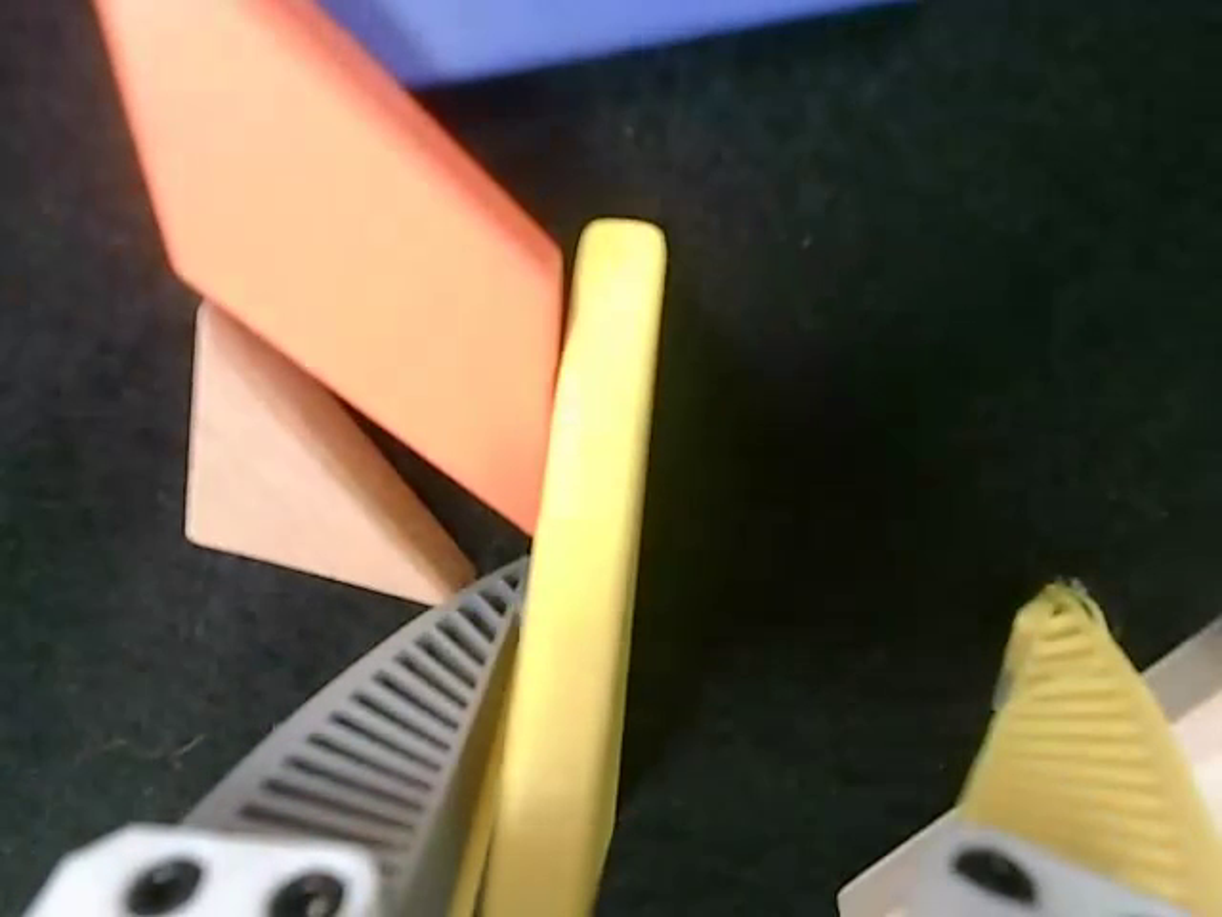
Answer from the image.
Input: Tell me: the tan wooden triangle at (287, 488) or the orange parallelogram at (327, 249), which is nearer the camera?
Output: the orange parallelogram
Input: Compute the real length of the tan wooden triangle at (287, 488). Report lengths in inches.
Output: 1.5 in
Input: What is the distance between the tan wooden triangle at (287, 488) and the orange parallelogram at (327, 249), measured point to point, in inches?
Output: 1.4 in
